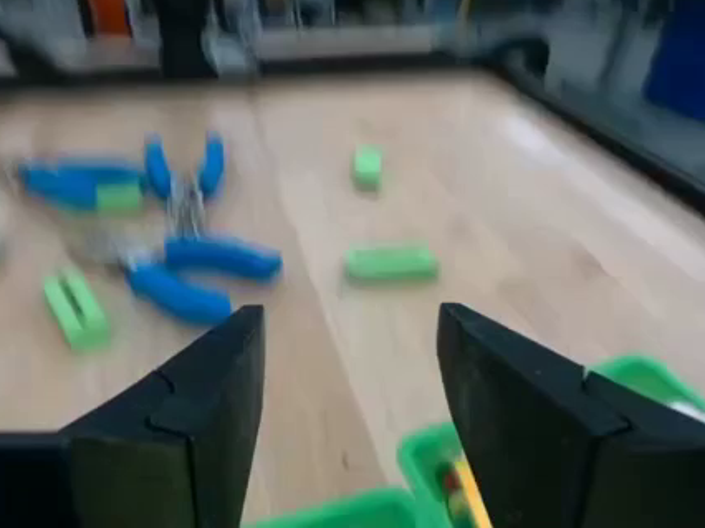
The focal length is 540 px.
whats the distance gripper tips -> the eraser at [368, 158]
A) 35.0 centimeters
B) 14.3 centimeters
C) 22.3 centimeters
D) 54.8 centimeters

A)

